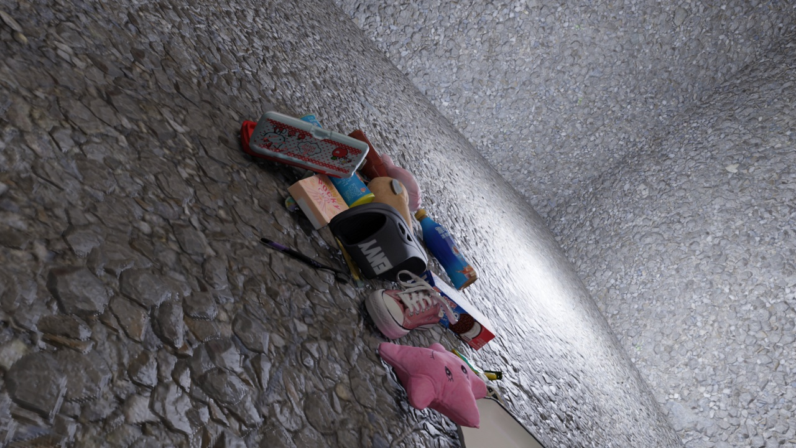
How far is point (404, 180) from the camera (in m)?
1.386
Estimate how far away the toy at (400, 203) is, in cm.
117.1
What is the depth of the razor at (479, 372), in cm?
109.7
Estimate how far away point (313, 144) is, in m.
0.942
